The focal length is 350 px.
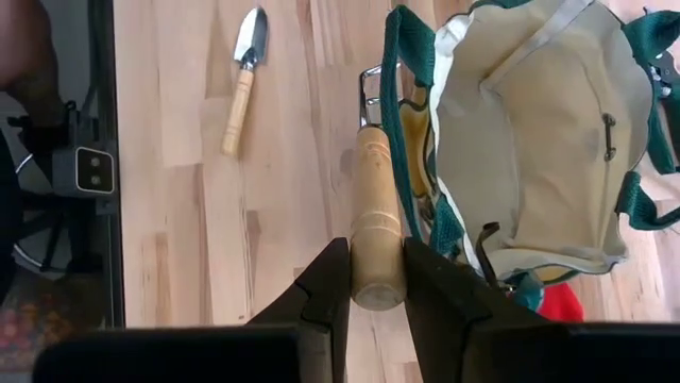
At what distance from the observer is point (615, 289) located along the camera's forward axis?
0.33 m

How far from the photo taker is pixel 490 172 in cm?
34.7

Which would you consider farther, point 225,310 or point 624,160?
point 225,310

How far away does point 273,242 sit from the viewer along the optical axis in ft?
1.18

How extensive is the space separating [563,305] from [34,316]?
78.7cm

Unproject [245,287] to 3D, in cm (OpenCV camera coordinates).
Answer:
(-10.5, 9.9, 35.7)

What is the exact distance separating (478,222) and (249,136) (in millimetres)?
255

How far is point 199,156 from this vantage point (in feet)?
1.22

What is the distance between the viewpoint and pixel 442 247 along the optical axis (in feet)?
0.68

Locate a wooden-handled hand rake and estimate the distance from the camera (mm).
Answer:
[378, 202], 115 mm

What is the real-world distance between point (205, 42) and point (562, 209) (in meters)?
0.40

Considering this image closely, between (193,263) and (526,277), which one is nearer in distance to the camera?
(526,277)

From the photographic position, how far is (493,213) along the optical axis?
343 mm

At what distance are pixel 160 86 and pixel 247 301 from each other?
256mm

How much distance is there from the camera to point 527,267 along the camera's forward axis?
208 mm

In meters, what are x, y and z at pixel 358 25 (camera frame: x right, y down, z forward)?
(0.013, -0.182, 0.373)

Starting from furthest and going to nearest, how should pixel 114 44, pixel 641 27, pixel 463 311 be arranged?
pixel 114 44, pixel 641 27, pixel 463 311

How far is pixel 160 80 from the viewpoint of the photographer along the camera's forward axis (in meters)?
0.39
